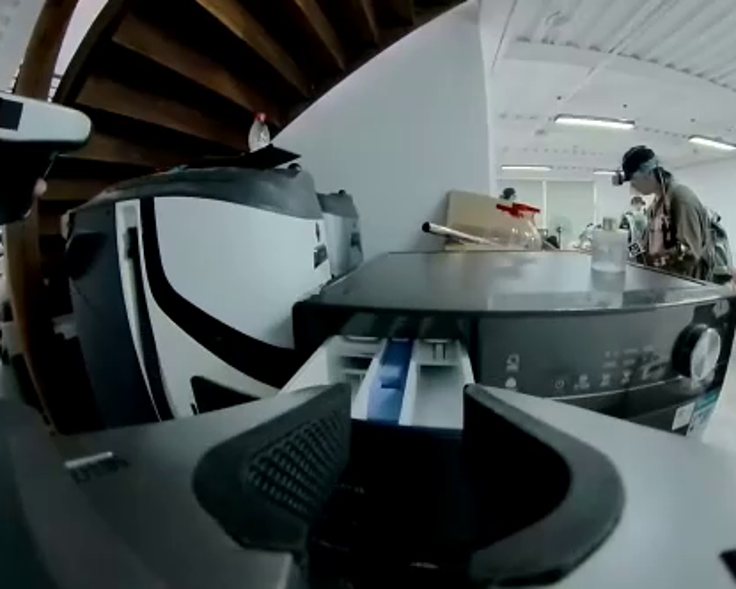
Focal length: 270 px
What is the true 3D distance from the surface at (440, 45) to the washing machine @ (580, 329) in cm?
191.4 cm
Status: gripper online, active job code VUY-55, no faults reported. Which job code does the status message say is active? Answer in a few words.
VUY-55
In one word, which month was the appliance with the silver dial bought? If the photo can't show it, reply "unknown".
Unknown
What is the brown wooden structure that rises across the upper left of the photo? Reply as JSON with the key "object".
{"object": "staircase"}
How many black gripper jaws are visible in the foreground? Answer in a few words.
Two jaws
Camera-to-washing machine @ (580, 329) range in cm?
20.7 cm
